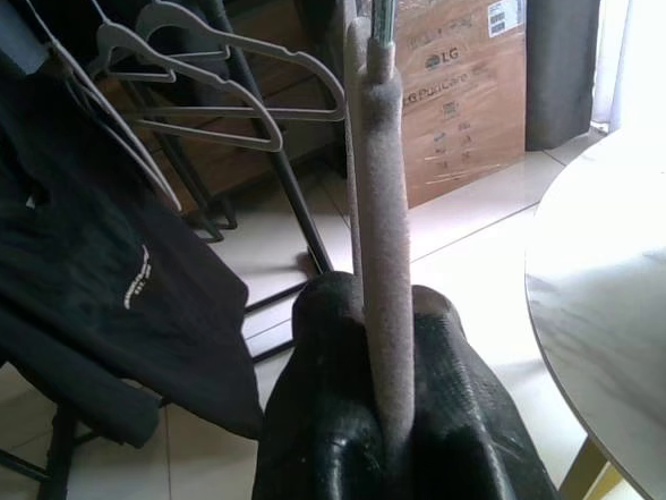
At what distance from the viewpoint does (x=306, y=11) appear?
39.28 inches

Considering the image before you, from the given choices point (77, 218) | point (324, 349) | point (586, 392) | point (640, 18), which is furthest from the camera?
point (640, 18)

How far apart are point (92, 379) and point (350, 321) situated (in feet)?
1.71

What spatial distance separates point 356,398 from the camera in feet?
0.20

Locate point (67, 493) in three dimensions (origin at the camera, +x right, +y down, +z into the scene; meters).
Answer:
(-0.508, 0.466, 0.841)

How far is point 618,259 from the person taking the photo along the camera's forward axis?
0.37 m

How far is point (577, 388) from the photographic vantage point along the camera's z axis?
30.7cm

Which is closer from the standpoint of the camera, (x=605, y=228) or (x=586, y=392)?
(x=586, y=392)

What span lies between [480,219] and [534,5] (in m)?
0.45

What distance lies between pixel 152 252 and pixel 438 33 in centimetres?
68.0

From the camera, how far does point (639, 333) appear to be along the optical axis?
0.32 m

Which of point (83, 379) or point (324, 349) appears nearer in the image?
point (324, 349)

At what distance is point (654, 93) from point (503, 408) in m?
1.12

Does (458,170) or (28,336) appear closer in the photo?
(28,336)

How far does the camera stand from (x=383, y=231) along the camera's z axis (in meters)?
0.06

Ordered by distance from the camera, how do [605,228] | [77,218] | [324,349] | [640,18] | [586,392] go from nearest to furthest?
[324,349], [586,392], [605,228], [77,218], [640,18]

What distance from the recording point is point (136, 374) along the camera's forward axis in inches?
20.89

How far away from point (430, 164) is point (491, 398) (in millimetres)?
1044

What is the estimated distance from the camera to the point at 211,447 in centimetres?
83.6

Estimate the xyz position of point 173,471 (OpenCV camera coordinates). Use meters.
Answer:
(-0.296, 0.410, 0.822)

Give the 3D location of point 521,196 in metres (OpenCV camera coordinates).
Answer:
(0.434, -0.122, 1.041)

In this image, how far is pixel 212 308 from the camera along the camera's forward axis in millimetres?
773

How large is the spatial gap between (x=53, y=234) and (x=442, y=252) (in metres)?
0.74
